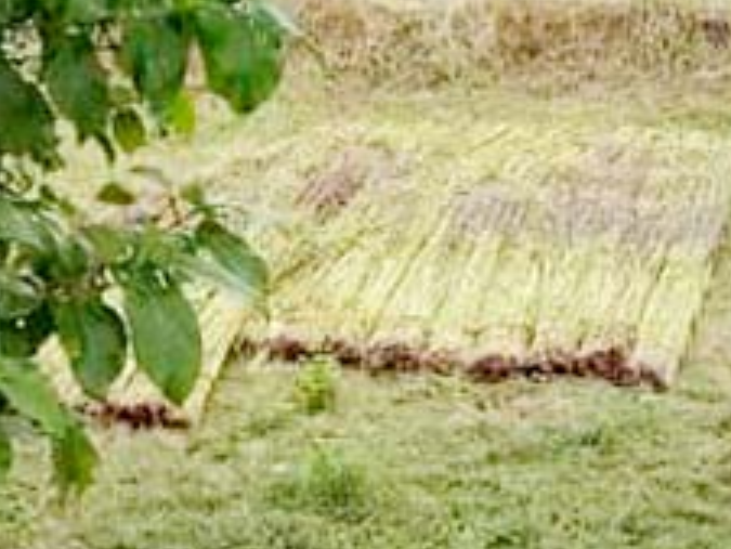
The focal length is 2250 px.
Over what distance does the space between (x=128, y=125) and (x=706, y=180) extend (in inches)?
330

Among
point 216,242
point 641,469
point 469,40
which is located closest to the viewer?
point 216,242

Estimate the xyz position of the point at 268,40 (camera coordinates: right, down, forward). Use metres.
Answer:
(-0.12, -0.29, 2.76)

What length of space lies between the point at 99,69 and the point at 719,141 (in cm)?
996

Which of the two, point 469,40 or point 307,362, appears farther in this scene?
point 469,40

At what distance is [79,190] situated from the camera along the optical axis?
11.7 meters

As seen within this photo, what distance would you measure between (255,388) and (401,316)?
83 cm

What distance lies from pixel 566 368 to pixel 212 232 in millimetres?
6209

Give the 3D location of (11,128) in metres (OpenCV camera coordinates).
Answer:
(-0.44, -0.18, 2.80)

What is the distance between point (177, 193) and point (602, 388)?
5945mm

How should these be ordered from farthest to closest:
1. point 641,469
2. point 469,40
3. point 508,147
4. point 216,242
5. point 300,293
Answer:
point 469,40 → point 508,147 → point 300,293 → point 641,469 → point 216,242

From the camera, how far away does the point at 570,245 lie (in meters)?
9.90

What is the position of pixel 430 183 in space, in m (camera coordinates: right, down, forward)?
(0.32, -0.44, 11.02)

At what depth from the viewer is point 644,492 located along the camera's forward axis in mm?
7533

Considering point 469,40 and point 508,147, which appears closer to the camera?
point 508,147

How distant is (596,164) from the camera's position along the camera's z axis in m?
11.4

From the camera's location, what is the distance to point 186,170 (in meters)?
12.5

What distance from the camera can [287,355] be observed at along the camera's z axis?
8941 mm

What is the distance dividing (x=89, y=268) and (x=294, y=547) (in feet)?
14.9

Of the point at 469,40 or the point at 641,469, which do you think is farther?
the point at 469,40

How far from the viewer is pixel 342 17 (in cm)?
1495

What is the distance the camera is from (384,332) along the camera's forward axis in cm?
902

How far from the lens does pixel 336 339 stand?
8978 millimetres
